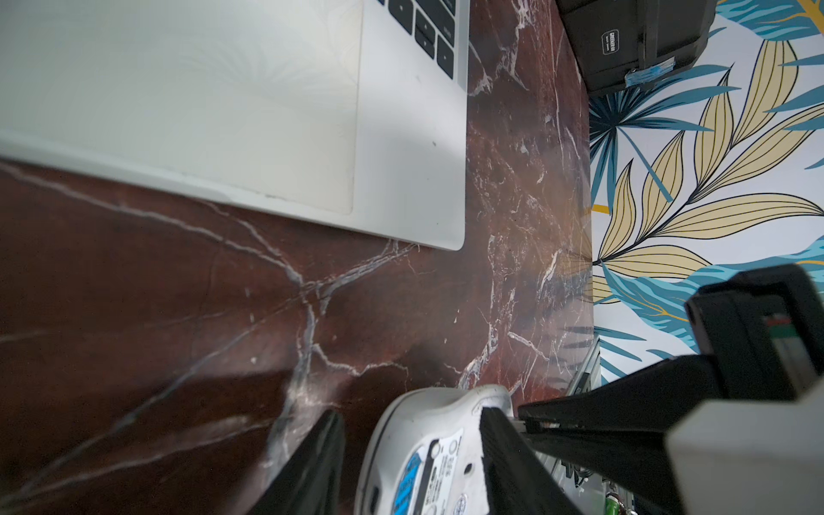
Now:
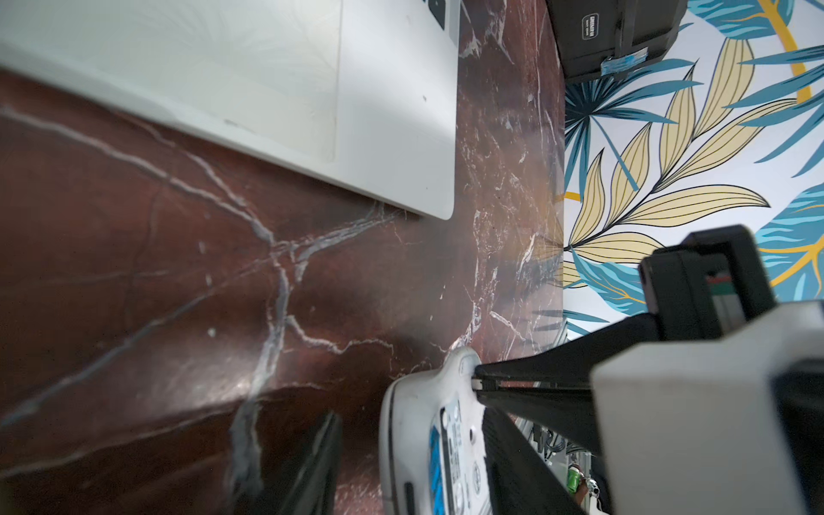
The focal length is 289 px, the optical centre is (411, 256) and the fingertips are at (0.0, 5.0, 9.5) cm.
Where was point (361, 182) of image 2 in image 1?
[375, 228]
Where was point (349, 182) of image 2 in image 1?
[365, 229]
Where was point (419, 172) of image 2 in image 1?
[429, 210]
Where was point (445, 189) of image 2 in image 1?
[455, 222]
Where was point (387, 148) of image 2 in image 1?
[399, 194]
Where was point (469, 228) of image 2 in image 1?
[483, 253]
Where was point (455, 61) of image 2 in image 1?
[465, 101]
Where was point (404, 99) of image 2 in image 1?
[415, 148]
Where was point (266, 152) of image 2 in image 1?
[296, 214]
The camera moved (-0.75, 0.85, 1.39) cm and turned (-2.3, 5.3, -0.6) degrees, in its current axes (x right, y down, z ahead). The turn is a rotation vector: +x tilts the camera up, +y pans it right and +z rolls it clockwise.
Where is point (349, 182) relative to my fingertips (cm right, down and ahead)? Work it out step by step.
Match in image 1: (365, 229)
Lens distortion: small, but non-square pixels can throw off triangulation
Depth ≈ 10.0 cm
Right of the camera ≈ -2.1 cm
Down from the camera ≈ -2.4 cm
Offset = (right, down, depth) - fingertips = (-2.1, -2.4, 10.0) - (0.0, 5.0, 9.5) = (-2.1, -7.4, 0.5) cm
Would closing now pinch that exact spot? no
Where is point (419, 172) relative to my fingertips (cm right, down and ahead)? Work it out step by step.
Match in image 1: (429, 210)
Lens distortion: small
Without the rotation = (429, 210) rotated by (2.3, -5.3, 0.6) degrees = (403, 198)
Parallax in y = 198 - 172 = 26 px
Pixels from centre = 198 - 256 = -58 px
Depth = (focal length * move down - pixels from centre * move ahead) / parallax = (289 * 0.85 - (-58) * 1.39) / 26 = (245.65 - (-80.62)) / 26 = 326.27 / 26 = 12.5 cm
Right of the camera ≈ 0.4 cm
Down from the camera ≈ -3.4 cm
Offset = (right, down, depth) - fingertips = (0.4, -3.4, 12.5) - (0.0, 5.0, 9.5) = (0.4, -8.4, 3.0) cm
Would closing now pinch that exact spot? no
